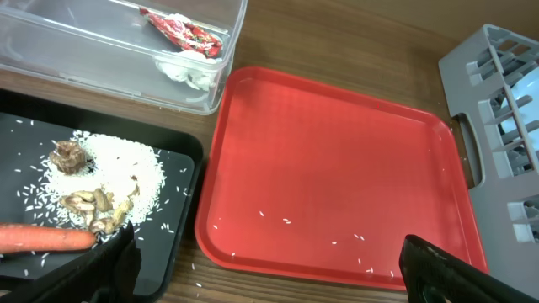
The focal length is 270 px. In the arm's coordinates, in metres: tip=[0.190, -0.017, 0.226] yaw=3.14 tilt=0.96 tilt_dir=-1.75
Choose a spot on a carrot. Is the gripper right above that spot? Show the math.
Carrot: pixel (23, 238)
Going straight down, the gripper lands at: (214, 278)
Error right in the image ≈ -0.182 m
Error up in the image ≈ 0.029 m
Image right, in the arm's axes = (cos(yaw), sin(yaw)) = (cos(3.14), sin(3.14)) = (-1.000, 0.002)
Image up, in the arm's axes = (-sin(yaw), cos(yaw)) = (-0.002, -1.000)
Move = error right × image right + error up × image up = -0.182 × (-1.000, 0.002) + 0.029 × (-0.002, -1.000) = (0.182, -0.029) m
Target = tip + move = (0.190, -0.017) + (0.182, -0.029) = (0.372, -0.046) m
Length of the move = √(0.182² + (-0.029)²) = 0.184 m
Lined up (within 0.02 m)? 0.184 ≥ 0.02, so no
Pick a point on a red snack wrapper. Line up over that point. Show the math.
Red snack wrapper: pixel (188, 36)
Going straight down, the gripper lands at: (214, 278)
Error right in the image ≈ -0.077 m
Error up in the image ≈ 0.343 m
Image right, in the arm's axes = (cos(yaw), sin(yaw)) = (cos(3.14), sin(3.14)) = (-1.000, 0.002)
Image up, in the arm's axes = (-sin(yaw), cos(yaw)) = (-0.002, -1.000)
Move = error right × image right + error up × image up = -0.077 × (-1.000, 0.002) + 0.343 × (-0.002, -1.000) = (0.076, -0.343) m
Target = tip + move = (0.190, -0.017) + (0.076, -0.343) = (0.266, -0.360) m
Length of the move = √(0.076² + (-0.343)²) = 0.351 m
Lined up before the move (within 0.02 m)? 0.351 ≥ 0.02, so no
